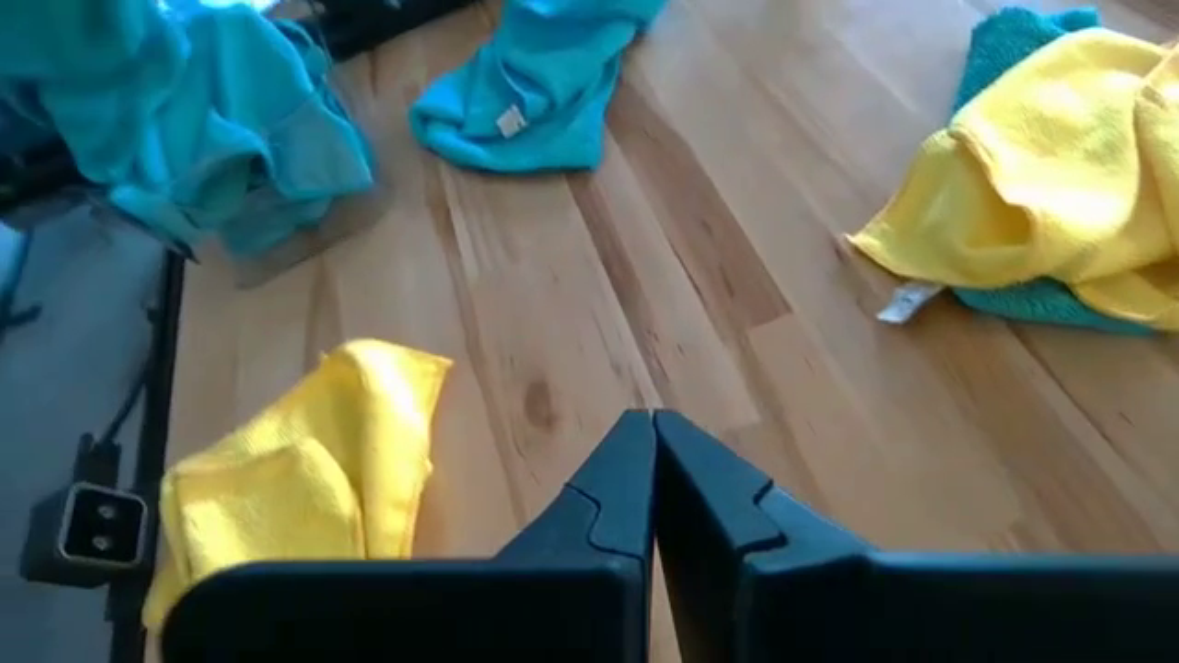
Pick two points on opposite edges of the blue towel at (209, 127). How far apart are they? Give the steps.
Real size ≈ 18.5 cm
Edge pixels: (54, 127), (354, 127)
Apparent size = 354 - 54 = 300 px
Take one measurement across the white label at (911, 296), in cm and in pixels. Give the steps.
Real size ≈ 3.0 cm
Edge pixels: (883, 321), (927, 282)
Apparent size = sqrt((927 - 883)^2 + (321 - 282)^2) = 59 px
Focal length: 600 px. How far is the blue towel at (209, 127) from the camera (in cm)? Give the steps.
Depth = focal length * real size / apparent size = 600 * 18.5 / 300 = 37.0 cm
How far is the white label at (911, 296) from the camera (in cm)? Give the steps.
Depth = focal length * real size / apparent size = 600 * 3.0 / 59 = 30.5 cm
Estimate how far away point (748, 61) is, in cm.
44.4
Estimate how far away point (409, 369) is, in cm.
35.3
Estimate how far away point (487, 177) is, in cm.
45.1
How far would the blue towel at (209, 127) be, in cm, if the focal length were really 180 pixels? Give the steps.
Depth = focal length * real size / apparent size = 180 * 18.5 / 300 = 11.1 cm
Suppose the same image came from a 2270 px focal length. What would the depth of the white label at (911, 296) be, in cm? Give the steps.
Depth = focal length * real size / apparent size = 2270 * 3.0 / 59 = 115.4 cm
